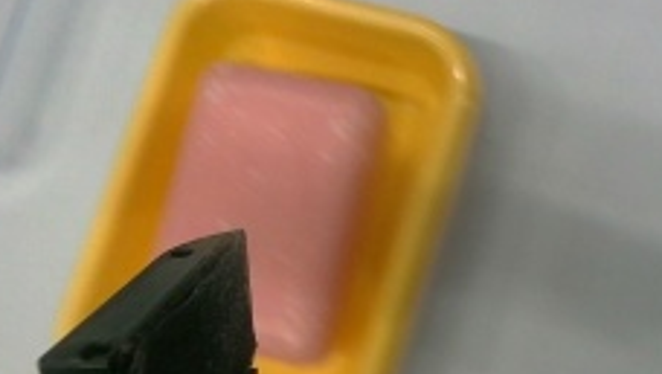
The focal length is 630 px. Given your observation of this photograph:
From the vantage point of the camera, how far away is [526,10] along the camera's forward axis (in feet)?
0.676

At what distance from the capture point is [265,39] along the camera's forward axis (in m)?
0.206

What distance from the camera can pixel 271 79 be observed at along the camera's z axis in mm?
179

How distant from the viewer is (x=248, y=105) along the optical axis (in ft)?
0.582

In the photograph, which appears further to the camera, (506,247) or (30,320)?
(30,320)

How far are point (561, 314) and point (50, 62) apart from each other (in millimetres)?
199

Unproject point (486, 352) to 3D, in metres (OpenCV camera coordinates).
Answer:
(0.048, 0.051, 0.187)

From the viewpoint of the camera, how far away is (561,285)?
0.185 m

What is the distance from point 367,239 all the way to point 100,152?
0.105m

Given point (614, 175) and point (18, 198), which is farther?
point (18, 198)

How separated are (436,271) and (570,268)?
4.2 cm

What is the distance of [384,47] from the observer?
186mm

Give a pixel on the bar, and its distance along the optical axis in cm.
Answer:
[274,204], 16.9 cm

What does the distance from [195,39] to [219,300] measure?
12.7cm

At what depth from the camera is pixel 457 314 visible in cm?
19.2

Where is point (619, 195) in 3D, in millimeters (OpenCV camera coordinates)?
(90, 2, 186)

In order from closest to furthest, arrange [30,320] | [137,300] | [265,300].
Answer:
[137,300] < [265,300] < [30,320]

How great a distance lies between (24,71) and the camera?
0.250m
